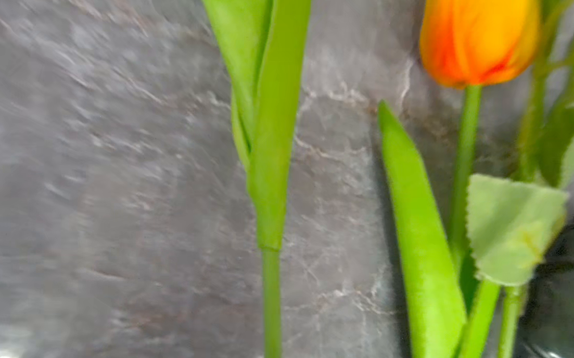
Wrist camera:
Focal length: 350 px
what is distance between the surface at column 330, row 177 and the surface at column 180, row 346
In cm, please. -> 6.9 centimetres
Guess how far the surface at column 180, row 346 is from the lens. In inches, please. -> 4.0 inches
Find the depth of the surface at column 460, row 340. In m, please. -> 0.113 metres
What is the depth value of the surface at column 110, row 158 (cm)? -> 9.8 centimetres
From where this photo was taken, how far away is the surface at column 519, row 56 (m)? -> 0.110 metres
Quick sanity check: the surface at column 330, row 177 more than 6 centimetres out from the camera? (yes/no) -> Yes
